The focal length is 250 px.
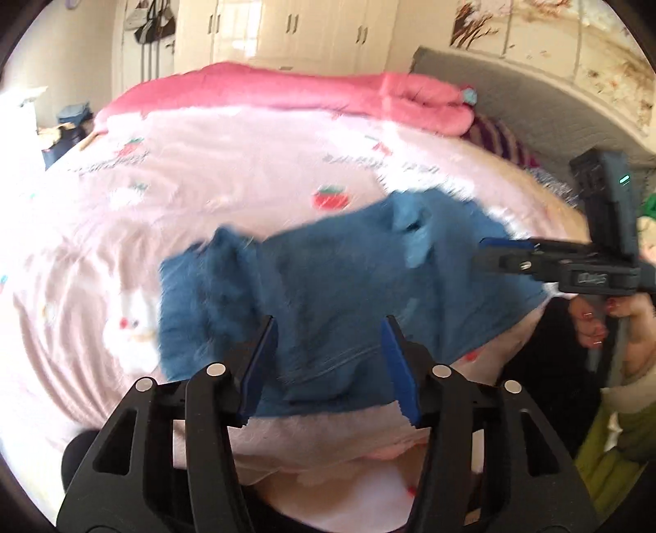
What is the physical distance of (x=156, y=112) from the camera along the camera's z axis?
1.804 ft

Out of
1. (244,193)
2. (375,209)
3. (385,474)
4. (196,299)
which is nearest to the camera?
(196,299)

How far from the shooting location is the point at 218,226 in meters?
0.270

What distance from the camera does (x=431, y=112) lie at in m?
0.936

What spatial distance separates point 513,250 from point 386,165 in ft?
1.250

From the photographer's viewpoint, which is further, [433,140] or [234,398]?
[433,140]

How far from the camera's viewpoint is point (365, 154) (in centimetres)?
49.3

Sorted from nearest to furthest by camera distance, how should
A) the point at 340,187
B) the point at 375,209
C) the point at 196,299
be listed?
the point at 196,299 < the point at 375,209 < the point at 340,187

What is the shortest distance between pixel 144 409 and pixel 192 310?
93mm

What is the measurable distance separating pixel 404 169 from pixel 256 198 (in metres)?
0.315

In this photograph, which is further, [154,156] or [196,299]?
[154,156]

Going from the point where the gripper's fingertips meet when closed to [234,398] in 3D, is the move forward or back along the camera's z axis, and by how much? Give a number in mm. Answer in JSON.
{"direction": "back", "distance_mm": 67}

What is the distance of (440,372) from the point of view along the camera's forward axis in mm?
70

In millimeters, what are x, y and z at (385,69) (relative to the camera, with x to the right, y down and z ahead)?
(690, -2302, 2325)

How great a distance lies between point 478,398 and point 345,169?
1.376 feet

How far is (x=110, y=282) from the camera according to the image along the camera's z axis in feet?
0.582

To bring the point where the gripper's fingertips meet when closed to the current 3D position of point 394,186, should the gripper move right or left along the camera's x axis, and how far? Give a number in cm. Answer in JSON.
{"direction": "right", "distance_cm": 11.5}

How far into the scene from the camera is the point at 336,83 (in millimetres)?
723

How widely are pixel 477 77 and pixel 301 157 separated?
5.662 ft

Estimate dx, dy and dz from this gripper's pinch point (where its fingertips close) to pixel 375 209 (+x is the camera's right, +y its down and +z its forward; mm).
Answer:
(52, -91, 135)

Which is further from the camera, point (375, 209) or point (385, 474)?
point (385, 474)

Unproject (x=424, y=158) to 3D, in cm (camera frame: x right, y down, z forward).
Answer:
(23.6, -25.2, 55.0)

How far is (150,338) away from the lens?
16.0 centimetres

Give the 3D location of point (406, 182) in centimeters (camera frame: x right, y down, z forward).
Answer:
(14.6, -14.7, 43.5)

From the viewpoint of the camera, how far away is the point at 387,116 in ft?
2.550

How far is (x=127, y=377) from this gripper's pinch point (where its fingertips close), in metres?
0.165

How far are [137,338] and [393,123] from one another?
88.1cm
